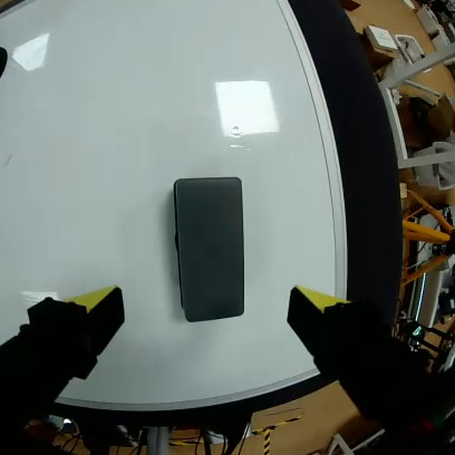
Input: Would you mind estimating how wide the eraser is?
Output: 4.6cm.
